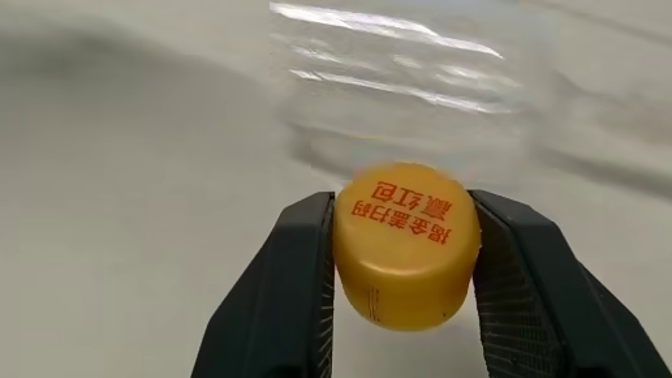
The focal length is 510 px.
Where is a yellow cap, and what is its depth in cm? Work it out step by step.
Position in the image: (405, 244)
Edges: (406, 163), (406, 330)
Size in pixels = 330 - 163 = 167 px
Physical size ≈ 2.9 cm
Depth = focal length × physical size / size in pixels = 510 × 2.9 / 167 = 8.9 cm
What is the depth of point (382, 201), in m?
0.09
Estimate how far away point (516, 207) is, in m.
0.09
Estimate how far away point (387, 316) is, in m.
0.08
